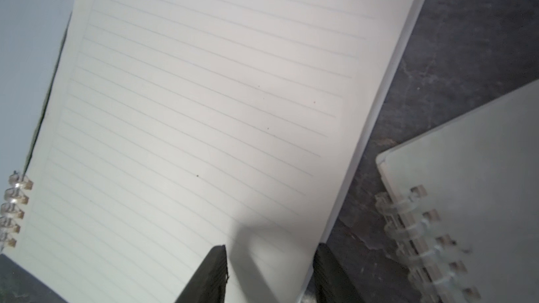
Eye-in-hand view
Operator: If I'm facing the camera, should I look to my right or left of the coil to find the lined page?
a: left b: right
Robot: a
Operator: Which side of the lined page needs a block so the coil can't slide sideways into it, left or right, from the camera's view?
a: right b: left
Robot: b
